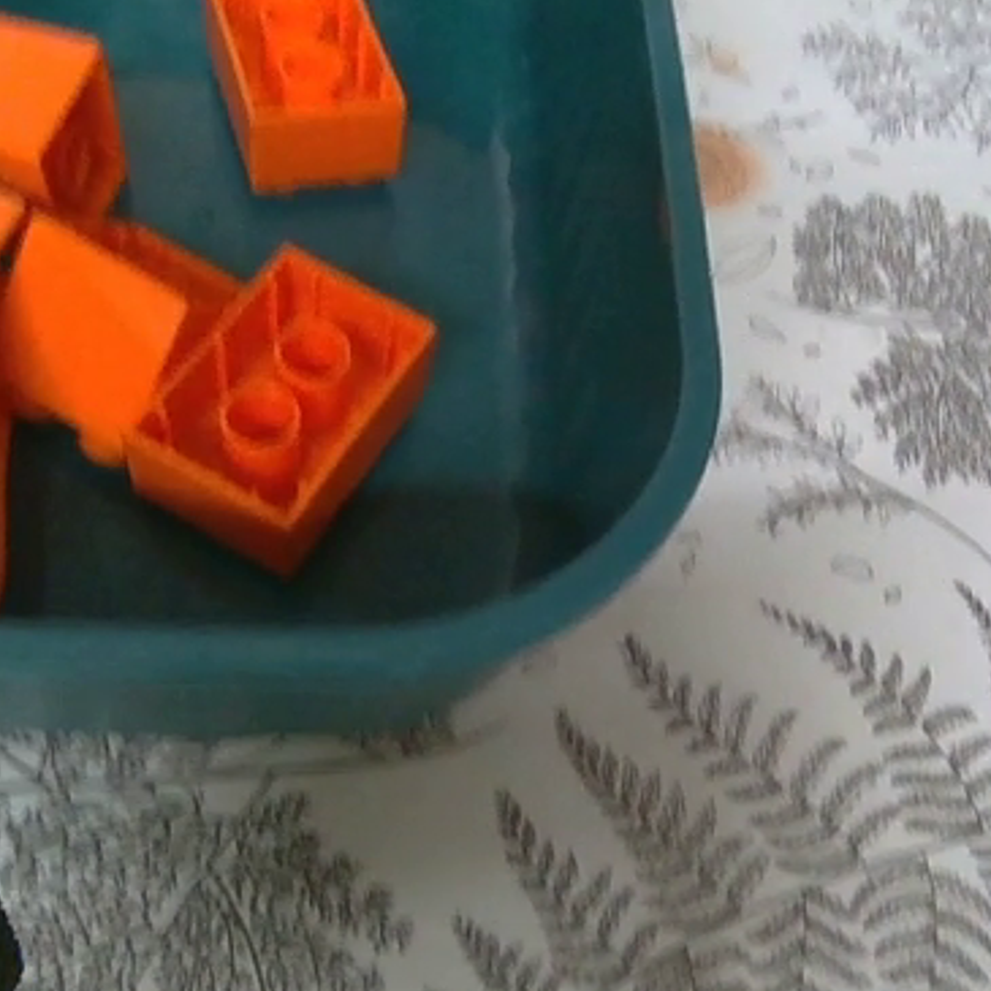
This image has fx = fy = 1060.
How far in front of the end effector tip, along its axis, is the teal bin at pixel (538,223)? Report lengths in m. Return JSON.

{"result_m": 0.164}

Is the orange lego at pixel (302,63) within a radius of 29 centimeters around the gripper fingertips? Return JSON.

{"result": true}

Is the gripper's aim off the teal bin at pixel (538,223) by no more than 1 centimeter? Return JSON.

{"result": false}

